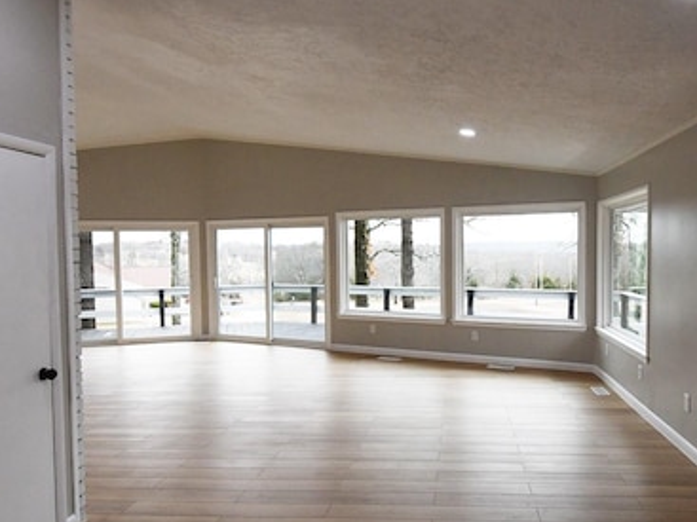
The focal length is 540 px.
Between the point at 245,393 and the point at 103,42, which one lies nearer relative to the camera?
the point at 103,42

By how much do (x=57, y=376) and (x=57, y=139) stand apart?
3.83ft

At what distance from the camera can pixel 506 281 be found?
6928 mm

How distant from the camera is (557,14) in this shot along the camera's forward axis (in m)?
2.33

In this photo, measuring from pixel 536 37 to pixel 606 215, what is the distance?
400 centimetres

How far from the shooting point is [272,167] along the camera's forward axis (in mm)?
8739

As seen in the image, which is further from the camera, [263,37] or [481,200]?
[481,200]

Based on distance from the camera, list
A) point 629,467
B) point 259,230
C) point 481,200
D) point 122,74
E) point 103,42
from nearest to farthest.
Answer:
point 629,467
point 103,42
point 122,74
point 481,200
point 259,230

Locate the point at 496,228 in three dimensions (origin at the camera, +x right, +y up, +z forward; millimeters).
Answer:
(1980, 426, 6940)

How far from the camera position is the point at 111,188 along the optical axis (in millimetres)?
9451

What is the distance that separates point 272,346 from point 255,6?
6.44m

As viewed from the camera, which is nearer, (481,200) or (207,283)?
(481,200)

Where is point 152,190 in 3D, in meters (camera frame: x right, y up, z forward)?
(-3.10, 1.14, 9.36)

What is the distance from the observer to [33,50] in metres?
2.77

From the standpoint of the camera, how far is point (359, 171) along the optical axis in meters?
7.92

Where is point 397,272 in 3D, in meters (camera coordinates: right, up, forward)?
(0.76, -0.17, 7.89)

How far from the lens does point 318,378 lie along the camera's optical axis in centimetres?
636

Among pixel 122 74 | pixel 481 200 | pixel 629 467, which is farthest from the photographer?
pixel 481 200

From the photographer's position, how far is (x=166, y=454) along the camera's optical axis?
162 inches

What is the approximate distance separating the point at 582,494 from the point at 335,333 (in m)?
5.48

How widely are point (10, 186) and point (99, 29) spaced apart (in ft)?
5.86

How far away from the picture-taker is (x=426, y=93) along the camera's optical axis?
13.3ft

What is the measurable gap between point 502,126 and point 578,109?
992mm
